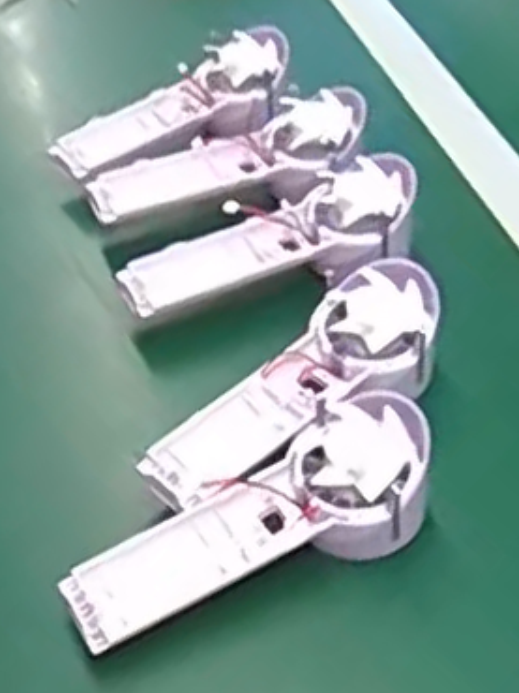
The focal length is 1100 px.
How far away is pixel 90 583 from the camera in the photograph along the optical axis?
483mm

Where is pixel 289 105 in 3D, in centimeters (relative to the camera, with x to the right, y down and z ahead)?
(1.8, -15.2, 71.0)

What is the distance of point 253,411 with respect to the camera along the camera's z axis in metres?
0.557

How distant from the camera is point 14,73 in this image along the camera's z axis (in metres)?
0.865

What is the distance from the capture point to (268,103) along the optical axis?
2.422 feet

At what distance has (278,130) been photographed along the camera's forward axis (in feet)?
2.324

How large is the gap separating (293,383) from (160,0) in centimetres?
48.8

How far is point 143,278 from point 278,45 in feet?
0.728

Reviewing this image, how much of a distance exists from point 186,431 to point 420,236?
0.848 feet

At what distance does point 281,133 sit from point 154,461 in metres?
0.268

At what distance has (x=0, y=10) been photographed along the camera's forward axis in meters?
0.929

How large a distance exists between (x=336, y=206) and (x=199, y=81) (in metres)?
0.177

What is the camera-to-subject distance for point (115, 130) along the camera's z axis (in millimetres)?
738

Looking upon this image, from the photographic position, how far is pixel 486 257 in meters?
0.658

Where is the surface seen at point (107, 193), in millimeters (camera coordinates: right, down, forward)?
(-94, -94, 684)

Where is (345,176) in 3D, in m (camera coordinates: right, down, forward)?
(0.049, -0.098, 0.650)

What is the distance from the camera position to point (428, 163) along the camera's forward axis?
762mm
